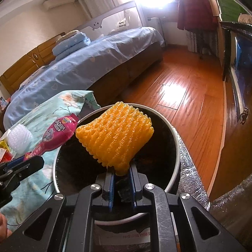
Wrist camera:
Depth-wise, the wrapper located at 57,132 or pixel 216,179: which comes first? Looks like the wrapper located at 57,132.
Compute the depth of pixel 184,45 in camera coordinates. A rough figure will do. About 163 cm from the camera.
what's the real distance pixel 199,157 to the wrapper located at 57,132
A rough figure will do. ~65 cm
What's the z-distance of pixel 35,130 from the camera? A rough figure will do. Pixel 35,130 sits about 24 cm away.
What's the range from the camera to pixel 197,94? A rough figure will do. Estimated at 85 cm.
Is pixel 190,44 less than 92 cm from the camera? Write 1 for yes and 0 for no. 0
